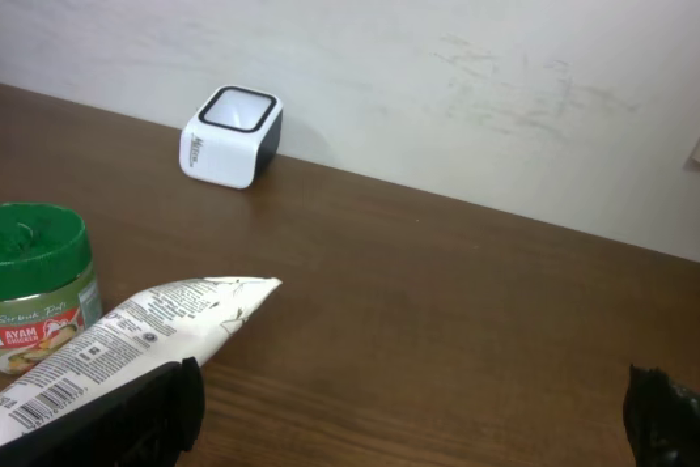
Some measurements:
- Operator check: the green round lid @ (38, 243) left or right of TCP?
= left
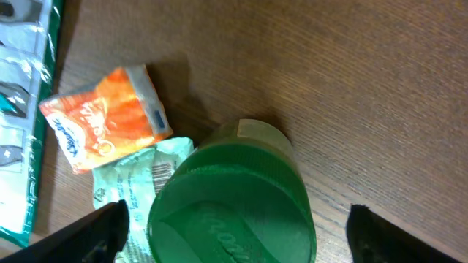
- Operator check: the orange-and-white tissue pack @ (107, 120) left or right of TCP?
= left
